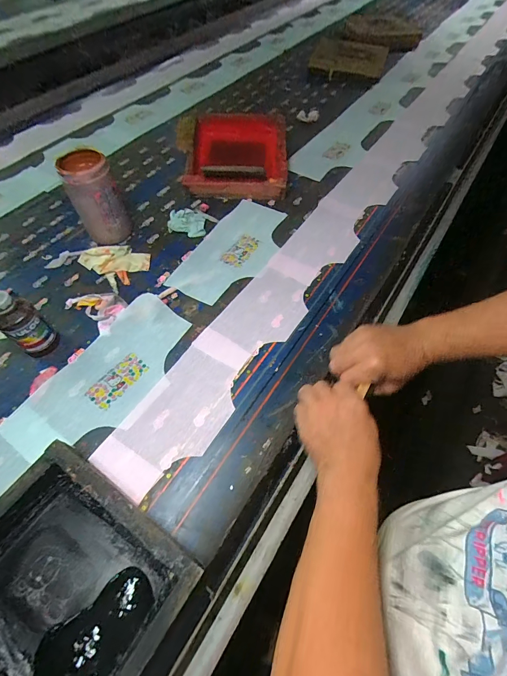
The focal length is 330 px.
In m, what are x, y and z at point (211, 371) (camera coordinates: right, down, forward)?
(-0.072, 0.056, 0.560)

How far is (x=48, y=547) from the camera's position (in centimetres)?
42.2

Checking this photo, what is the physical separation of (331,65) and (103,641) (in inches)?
73.09

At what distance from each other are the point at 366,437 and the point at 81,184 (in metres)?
0.652

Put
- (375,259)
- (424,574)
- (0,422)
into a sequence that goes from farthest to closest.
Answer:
(375,259) → (0,422) → (424,574)

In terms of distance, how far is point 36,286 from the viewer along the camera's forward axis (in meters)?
0.680

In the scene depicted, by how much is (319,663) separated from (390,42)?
1975 mm

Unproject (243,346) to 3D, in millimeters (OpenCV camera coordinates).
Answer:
(-18, 15, 590)

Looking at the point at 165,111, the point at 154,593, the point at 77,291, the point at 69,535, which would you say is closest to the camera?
the point at 154,593

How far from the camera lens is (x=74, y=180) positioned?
23.85 inches

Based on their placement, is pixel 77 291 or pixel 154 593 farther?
pixel 77 291

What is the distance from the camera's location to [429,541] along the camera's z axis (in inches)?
12.07

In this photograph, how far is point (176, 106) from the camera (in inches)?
47.30

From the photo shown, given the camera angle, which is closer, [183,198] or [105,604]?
[105,604]

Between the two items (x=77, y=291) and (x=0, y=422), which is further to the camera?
(x=77, y=291)

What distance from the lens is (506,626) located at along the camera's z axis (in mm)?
230

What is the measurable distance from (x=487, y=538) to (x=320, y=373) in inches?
12.91

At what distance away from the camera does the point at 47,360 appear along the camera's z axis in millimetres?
578

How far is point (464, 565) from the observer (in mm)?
272

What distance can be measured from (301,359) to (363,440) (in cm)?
21.7

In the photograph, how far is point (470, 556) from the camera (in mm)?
271

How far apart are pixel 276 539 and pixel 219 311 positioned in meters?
0.388

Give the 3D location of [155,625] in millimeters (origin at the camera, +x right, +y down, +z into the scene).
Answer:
(-107, 315, 358)
